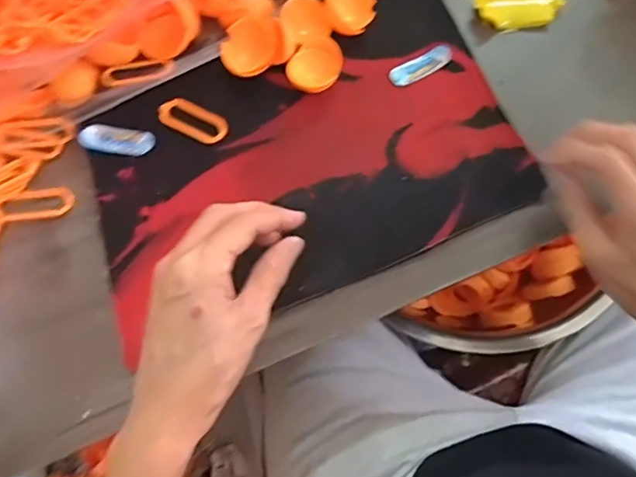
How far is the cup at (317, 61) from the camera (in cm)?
42.9
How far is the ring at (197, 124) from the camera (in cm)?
42.9
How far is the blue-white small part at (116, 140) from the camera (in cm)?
42.3
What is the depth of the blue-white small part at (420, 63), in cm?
44.9
